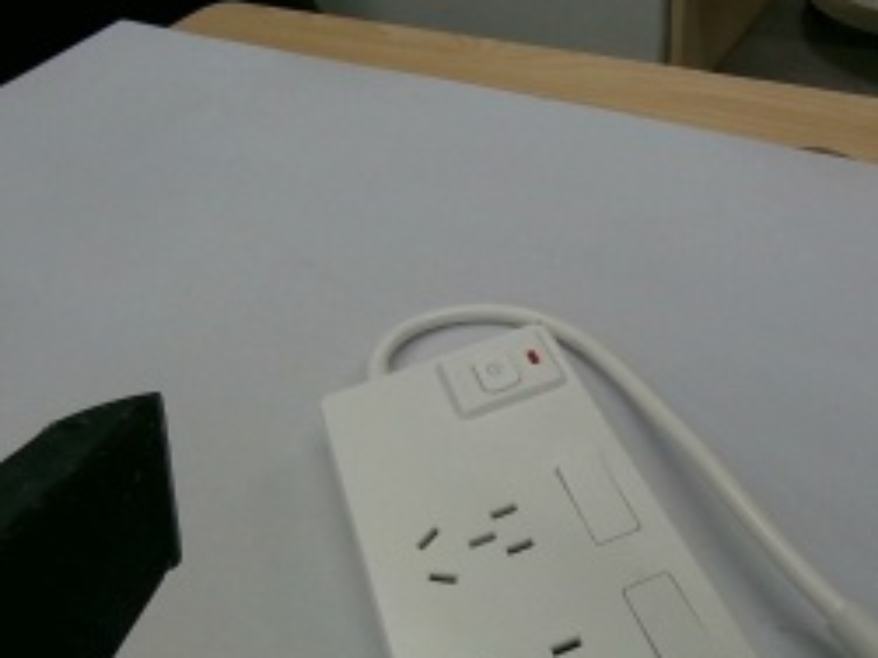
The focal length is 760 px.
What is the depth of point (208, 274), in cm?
36.5
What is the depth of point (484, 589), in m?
0.206
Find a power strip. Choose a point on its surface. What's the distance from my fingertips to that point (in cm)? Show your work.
Where the fingertips would meet: pixel (520, 411), depth ≈ 11.2 cm
Power strip: pixel (561, 561), depth ≈ 20.8 cm
Forward = object depth - fingertip depth = 20.8 - 11.2 = 9.6 cm
Right of the fingertips ≈ 1.9 cm
Down from the fingertips ≈ 4.7 cm
Straight-line distance = √(forward² + right² + down²) = √(9.6² + 1.9² + 4.7²) = 10.9 cm
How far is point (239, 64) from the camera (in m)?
0.531
